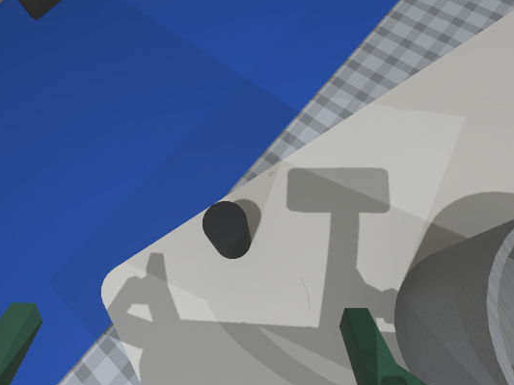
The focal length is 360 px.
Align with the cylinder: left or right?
right
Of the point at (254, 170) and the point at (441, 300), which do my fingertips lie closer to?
the point at (441, 300)
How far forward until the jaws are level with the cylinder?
0.060 metres
